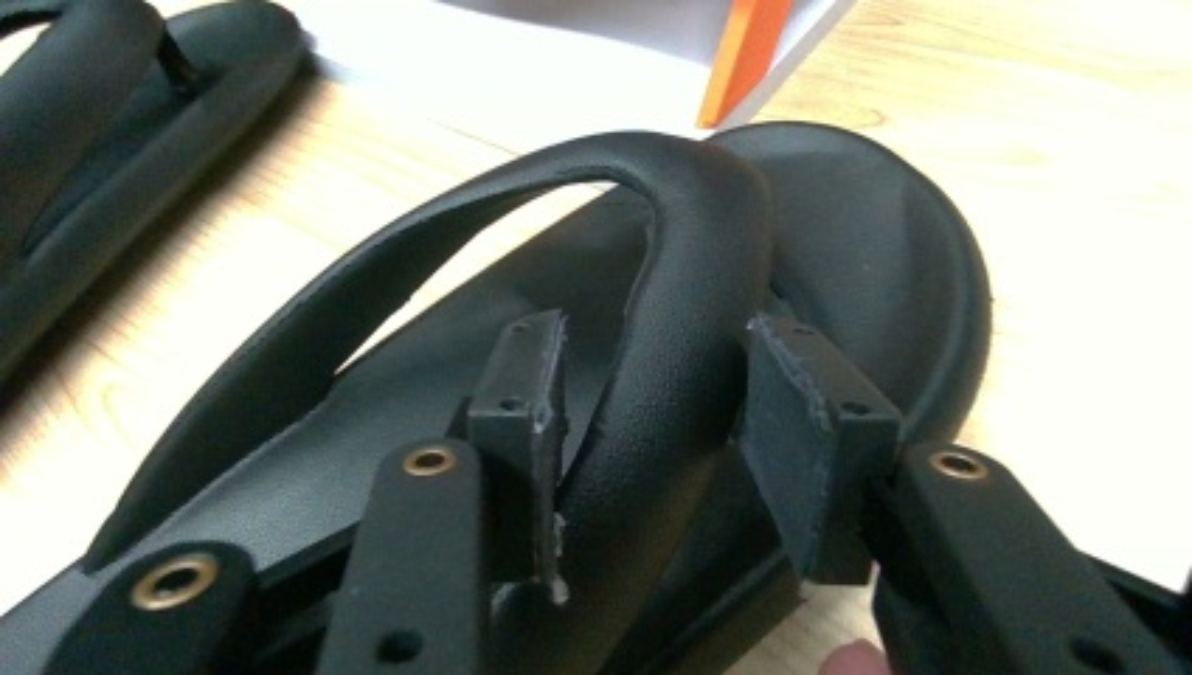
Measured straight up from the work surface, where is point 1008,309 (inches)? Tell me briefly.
It's 0.0 inches up.
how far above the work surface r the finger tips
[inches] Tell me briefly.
The drop is 1.9 inches.
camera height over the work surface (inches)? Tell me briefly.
It's 5.7 inches up.
